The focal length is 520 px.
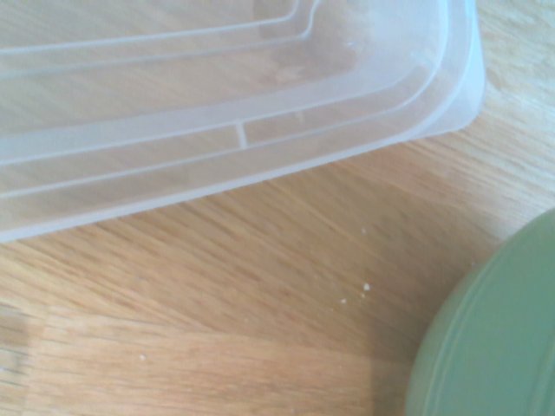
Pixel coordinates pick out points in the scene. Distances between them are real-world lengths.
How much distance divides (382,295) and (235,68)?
75 millimetres

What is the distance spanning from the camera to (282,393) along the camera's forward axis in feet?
0.453

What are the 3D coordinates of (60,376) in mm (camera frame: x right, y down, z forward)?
(-48, 38, 116)

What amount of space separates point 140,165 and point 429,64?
9.0 cm

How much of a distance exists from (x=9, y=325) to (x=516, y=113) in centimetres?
15.9

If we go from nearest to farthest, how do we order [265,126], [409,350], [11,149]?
[11,149] < [265,126] < [409,350]

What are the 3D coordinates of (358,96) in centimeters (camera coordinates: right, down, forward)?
(2.1, -2.8, 13.9)

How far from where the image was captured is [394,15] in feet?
0.484

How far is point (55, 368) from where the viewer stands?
0.381ft

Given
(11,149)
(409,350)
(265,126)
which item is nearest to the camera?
(11,149)

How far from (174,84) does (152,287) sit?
49 millimetres

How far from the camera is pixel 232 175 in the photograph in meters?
0.134

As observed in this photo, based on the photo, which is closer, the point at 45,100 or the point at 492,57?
the point at 45,100

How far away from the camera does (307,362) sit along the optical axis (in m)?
0.141

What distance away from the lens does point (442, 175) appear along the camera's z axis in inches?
6.37

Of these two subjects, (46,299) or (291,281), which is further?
(291,281)

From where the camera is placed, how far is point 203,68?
129mm

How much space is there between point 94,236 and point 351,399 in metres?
0.082

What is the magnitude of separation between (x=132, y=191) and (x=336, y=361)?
0.234 feet

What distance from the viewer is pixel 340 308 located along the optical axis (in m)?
0.146

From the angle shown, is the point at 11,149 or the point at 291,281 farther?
the point at 291,281

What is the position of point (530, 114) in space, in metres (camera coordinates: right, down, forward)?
(0.084, -0.030, 0.177)

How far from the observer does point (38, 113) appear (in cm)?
11.3
